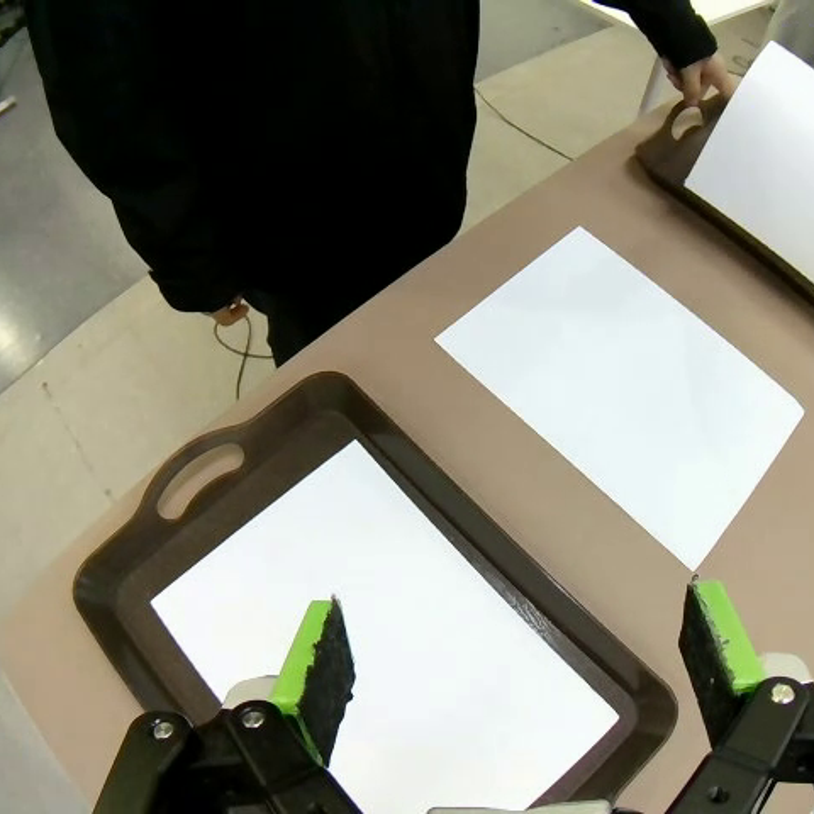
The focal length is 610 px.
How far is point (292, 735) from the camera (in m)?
0.088
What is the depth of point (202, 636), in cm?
40.7
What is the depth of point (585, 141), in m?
1.932
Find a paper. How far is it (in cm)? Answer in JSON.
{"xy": [670, 419], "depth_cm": 52.7}
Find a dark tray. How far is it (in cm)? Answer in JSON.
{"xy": [326, 414], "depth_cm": 49.1}
